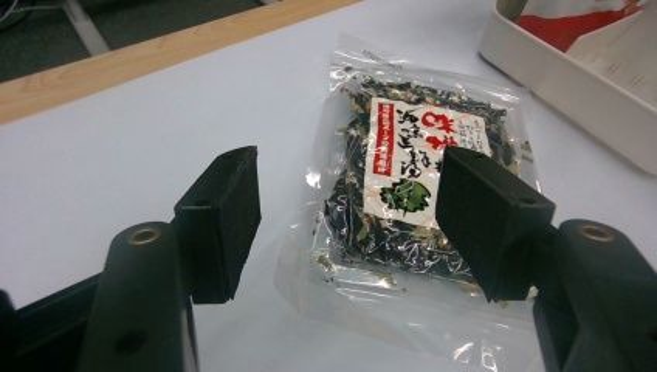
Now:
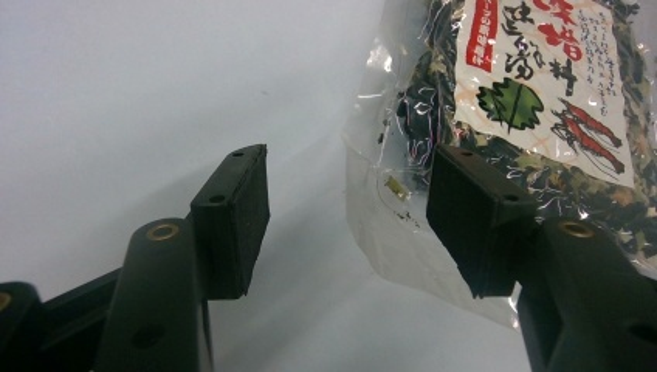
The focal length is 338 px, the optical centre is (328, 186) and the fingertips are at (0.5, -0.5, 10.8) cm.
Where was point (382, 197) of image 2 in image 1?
[313, 269]
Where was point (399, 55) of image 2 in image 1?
[325, 174]
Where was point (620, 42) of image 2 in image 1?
[491, 138]
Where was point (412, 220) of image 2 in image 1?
[335, 283]
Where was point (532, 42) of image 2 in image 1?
[421, 151]
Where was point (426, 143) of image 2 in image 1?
[344, 231]
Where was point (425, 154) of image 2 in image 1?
[344, 237]
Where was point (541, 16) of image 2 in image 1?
[428, 131]
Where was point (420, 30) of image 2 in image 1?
[341, 155]
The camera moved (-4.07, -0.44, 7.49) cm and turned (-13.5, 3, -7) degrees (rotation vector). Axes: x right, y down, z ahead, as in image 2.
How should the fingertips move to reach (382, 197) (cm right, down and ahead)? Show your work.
In image 1: (313, 269)
Lens distortion: small
Without the rotation = (313, 269) rotated by (13.5, -3, 7) degrees = (291, 185)
Parallax in x = 291 - 382 = -91 px
Pixels from centre = 291 - 328 = -37 px
Depth = (focal length * move right - pixels from centre * move ahead) / parallax = (338 * (-4.07) - (-37) * 7.49) / (-91) = (-1375.66 - (-277.13)) / (-91) = -1098.53 / (-91) = 12.1 cm
Right of the camera = (x - centre x) * depth / focal length = (382 - 328) * 12.1 / 338 = 1.9 cm
Down from the camera = (y - centre y) * depth / focal length = (197 - 186) * 12.1 / 338 = 0.4 cm
From the fingertips = (right, down, depth) - fingertips = (1.9, 0.4, 12.1) - (0.5, -0.5, 10.8) = (1.4, 0.9, 1.3) cm
Between the fingers? maybe
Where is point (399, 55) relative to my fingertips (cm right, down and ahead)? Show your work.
In image 1: (325, 174)
Lens distortion: small
Without the rotation = (325, 174) rotated by (13.5, -3, 7) degrees = (313, 91)
Parallax in x = 313 - 399 = -86 px
Pixels from centre = 313 - 328 = -15 px
Depth = (focal length * move right - pixels from centre * move ahead) / parallax = (338 * (-4.07) - (-15) * 7.49) / (-86) = (-1375.66 - (-112.35)) / (-86) = -1263.31 / (-86) = 14.7 cm
Right of the camera = (x - centre x) * depth / focal length = (399 - 328) * 14.7 / 338 = 3.1 cm
Down from the camera = (y - centre y) * depth / focal length = (55 - 186) * 14.7 / 338 = -5.7 cm
From the fingertips = (right, down, depth) - fingertips = (3.1, -5.7, 14.7) - (0.5, -0.5, 10.8) = (2.6, -5.2, 3.9) cm
Between the fingers? no
